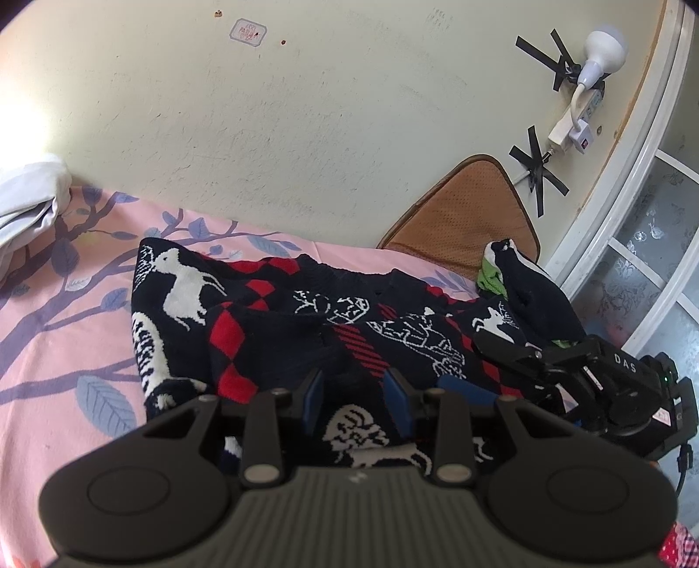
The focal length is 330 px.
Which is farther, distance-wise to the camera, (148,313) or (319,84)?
(319,84)

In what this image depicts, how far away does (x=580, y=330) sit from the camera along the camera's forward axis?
1.408ft

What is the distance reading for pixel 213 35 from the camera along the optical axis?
0.217 m

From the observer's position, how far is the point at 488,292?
474 millimetres

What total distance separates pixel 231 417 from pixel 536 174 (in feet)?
1.975

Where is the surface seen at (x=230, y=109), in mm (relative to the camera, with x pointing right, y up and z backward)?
(-130, 195, -277)

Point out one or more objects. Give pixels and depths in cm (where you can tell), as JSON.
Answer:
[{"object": "wall", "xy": [305, 130], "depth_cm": 32.4}, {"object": "sweater", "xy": [271, 315], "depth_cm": 18.6}, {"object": "pink bed", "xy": [57, 349]}]

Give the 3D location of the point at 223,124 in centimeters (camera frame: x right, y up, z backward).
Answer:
(-13.9, 18.2, -28.4)

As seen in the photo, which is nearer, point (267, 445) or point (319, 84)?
point (267, 445)

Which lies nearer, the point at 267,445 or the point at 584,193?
the point at 267,445

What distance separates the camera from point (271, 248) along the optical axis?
340mm

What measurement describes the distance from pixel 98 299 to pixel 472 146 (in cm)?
47.4

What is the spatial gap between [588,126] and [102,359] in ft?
2.137

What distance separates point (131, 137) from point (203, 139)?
0.082 metres

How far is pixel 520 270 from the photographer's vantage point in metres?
0.463

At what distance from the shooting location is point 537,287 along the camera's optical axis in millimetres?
445

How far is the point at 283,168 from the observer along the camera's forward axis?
0.342 metres

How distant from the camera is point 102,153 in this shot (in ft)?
0.784
